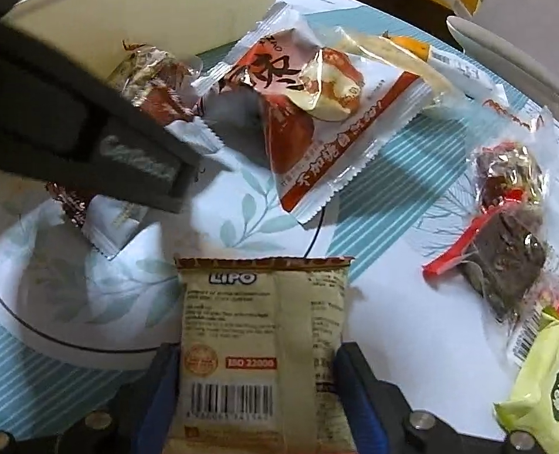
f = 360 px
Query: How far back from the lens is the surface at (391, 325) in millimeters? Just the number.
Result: 138
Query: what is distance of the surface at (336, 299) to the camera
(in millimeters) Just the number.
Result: 125
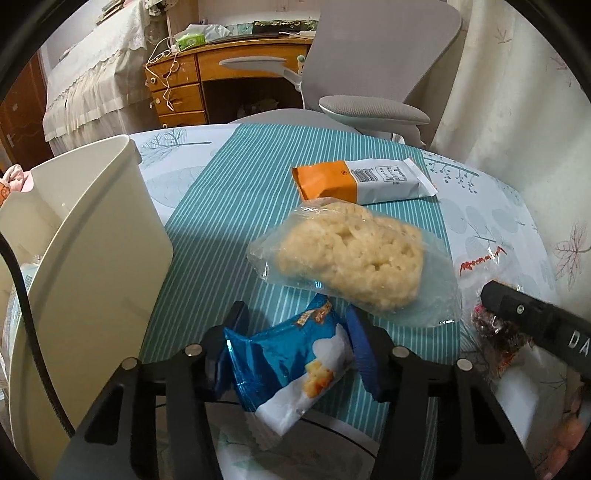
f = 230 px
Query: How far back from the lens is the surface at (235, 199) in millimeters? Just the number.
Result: 174
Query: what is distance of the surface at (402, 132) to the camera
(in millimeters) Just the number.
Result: 323
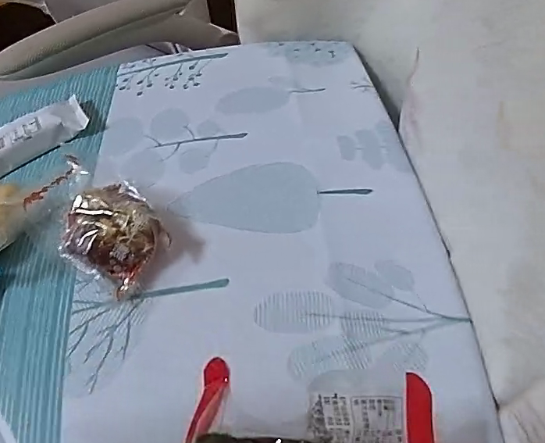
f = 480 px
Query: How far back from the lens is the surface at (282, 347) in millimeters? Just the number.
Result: 214
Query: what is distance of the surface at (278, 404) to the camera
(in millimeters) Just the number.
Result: 195
